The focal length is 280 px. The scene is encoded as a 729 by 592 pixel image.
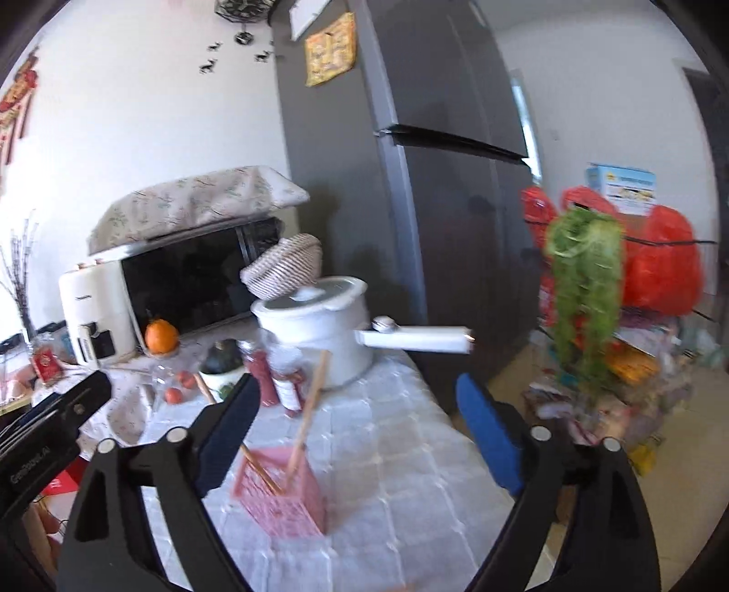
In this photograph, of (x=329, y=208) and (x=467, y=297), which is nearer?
(x=467, y=297)

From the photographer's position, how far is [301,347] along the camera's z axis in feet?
1.64

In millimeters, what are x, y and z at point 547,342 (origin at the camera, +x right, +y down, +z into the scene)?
(358, 78, 445)

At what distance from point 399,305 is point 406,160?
0.36 metres

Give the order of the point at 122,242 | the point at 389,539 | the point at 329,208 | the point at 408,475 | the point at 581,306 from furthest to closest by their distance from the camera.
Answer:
the point at 329,208 → the point at 122,242 → the point at 408,475 → the point at 581,306 → the point at 389,539

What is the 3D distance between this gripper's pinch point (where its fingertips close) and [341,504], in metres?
0.27

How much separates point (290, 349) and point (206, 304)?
0.34 metres

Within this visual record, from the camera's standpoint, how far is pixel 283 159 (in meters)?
1.01

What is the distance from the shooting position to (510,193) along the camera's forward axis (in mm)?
848

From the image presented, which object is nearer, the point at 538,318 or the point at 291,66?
the point at 291,66

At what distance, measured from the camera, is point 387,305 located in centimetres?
75.2

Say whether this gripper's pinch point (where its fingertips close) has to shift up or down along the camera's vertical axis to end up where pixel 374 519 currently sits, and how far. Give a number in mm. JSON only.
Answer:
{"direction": "down", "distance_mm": 222}

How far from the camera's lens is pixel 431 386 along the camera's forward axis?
70.9 centimetres

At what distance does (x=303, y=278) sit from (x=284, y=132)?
2.590 feet

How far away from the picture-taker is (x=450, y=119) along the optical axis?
61.8cm

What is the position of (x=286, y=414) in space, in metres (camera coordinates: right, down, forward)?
(-0.138, 0.215, 0.489)

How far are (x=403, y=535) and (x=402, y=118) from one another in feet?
2.42

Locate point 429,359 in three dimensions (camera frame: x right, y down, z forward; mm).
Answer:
(178, 147, 685)

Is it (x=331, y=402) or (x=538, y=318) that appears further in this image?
(x=538, y=318)

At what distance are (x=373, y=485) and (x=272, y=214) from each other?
2.231ft

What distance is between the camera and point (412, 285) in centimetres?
65.1

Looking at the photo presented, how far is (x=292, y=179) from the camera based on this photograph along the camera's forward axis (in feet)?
3.33

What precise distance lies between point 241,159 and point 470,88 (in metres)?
0.87

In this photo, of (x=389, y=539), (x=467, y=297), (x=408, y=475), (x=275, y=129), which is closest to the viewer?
(x=389, y=539)

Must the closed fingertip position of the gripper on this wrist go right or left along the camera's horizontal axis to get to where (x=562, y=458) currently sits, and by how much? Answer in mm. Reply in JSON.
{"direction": "right", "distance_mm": 59}

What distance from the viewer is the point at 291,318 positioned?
488 millimetres

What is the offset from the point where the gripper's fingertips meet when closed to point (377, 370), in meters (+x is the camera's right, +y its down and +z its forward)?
(0.036, 0.112, 0.457)
